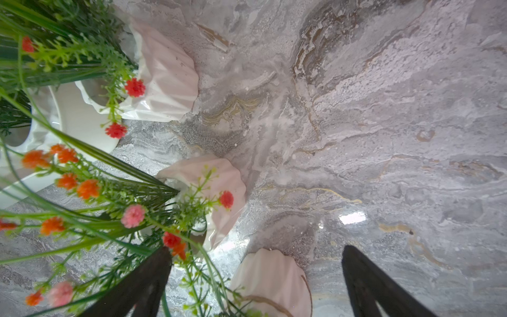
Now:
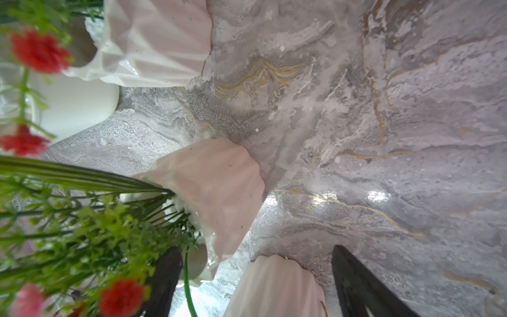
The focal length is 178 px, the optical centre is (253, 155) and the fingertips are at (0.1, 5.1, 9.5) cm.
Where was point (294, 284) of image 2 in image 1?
[277, 271]
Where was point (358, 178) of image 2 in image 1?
[309, 167]
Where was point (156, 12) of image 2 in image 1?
[166, 71]
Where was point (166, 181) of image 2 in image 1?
[174, 174]
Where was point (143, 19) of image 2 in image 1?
[159, 75]
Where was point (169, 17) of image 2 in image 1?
[174, 73]
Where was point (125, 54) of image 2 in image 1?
[146, 96]
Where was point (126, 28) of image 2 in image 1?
[149, 81]
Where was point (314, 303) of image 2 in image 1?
[296, 284]
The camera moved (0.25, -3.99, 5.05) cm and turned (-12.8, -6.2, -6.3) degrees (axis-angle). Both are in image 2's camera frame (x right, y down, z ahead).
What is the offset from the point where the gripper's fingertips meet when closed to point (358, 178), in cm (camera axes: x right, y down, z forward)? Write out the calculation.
Same point in image 1: (309, 167)
Lens distortion: small
Without the rotation = (309, 167) rotated by (12.8, 6.2, 6.3) degrees = (332, 134)
Disparity in y = 134 - 178 = -44 px
Pixels from centre = 134 - 155 = -21 px
Depth = (focal length × move down - pixels from centre × move ahead) / disparity = (178 × (-3.99) - (-21) × 5.05) / (-44) = (-710.22 - (-106.05)) / (-44) = -604.17 / (-44) = 13.7 cm
Right of the camera ≈ 8.0 cm
Down from the camera ≈ 1.6 cm
From the fingertips = (right, down, depth) - fingertips = (8.0, 1.6, 13.7) - (0.1, 5.1, 9.5) = (7.9, -3.5, 4.2) cm
Between the fingers? no
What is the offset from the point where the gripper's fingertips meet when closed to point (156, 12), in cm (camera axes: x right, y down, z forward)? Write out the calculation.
Same point in image 1: (166, 71)
Lens distortion: small
Without the rotation = (166, 71) rotated by (12.8, 6.2, 6.3) degrees = (191, 12)
Disparity in x = 191 - 156 = 35 px
Pixels from centre = 191 - 253 = -62 px
Depth = (focal length × move right - pixels from centre × move ahead) / disparity = (178 × 0.25 - (-62) × 5.05) / 35 = (44.5 - (-313.1)) / 35 = 357.6 / 35 = 10.2 cm
Right of the camera ≈ -5.6 cm
Down from the camera ≈ -7.7 cm
From the fingertips = (right, down, depth) - fingertips = (-5.6, -7.7, 10.2) - (0.1, 5.1, 9.5) = (-5.7, -12.8, 0.7) cm
Between the fingers? no
